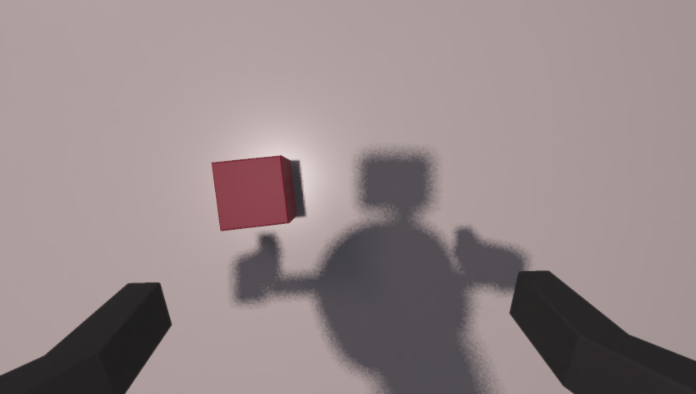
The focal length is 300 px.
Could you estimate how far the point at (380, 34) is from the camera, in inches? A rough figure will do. 7
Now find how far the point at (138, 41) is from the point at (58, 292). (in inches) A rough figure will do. 6
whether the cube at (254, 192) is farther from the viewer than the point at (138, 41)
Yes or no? no
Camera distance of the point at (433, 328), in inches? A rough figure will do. 7
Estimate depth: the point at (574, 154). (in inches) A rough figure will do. 7
